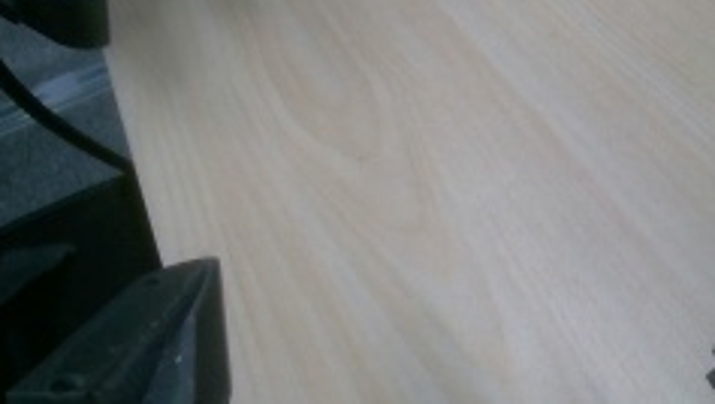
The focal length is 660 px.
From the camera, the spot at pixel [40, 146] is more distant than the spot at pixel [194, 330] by 44.8 in.
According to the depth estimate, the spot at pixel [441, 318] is 5.9 in from the camera.
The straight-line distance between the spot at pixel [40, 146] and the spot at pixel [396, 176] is 46.8 in.
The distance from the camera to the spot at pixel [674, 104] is 6.8 in.
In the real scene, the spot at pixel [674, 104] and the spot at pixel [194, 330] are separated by 5.8 in, point to point.
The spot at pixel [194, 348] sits 3.2 in from the camera.
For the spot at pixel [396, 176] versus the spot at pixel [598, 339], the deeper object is the spot at pixel [396, 176].
